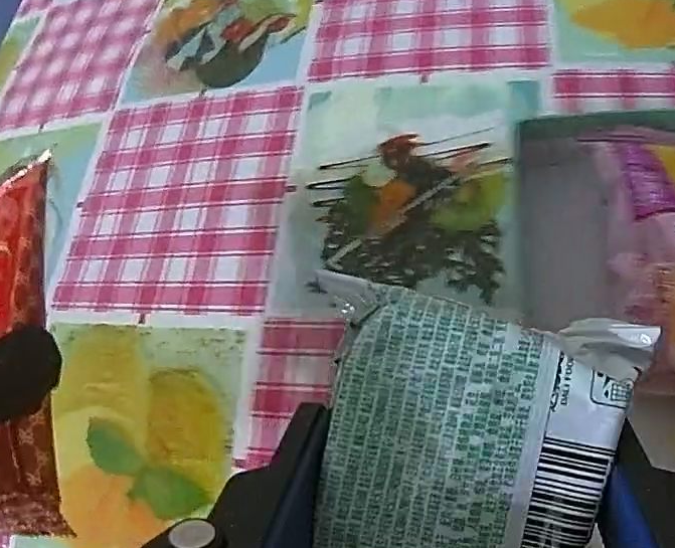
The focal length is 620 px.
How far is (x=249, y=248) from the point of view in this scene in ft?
0.91

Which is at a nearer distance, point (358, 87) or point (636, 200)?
point (636, 200)

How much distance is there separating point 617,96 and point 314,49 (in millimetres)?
159

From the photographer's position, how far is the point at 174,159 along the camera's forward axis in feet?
1.03

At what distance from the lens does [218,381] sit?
25.5 cm

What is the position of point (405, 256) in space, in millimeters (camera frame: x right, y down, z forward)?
(28, -7, 255)

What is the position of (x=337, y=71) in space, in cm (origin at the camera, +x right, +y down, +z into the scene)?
(-0.2, -10.3, 30.7)

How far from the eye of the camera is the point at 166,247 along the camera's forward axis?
0.29m

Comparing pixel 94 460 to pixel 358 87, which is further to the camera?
pixel 358 87

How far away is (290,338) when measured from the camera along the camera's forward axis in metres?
0.25

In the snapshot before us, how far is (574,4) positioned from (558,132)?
107mm

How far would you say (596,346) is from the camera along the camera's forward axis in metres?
0.10

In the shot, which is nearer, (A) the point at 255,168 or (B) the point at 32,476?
(B) the point at 32,476

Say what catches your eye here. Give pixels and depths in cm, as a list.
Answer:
- green-printed snack pouch [452,451]: 10.0 cm
- white box [542,150]: 22.7 cm

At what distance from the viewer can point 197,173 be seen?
306 mm

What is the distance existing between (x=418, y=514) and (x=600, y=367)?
0.134 feet

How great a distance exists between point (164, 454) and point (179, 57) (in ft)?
0.74

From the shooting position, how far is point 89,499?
0.25m
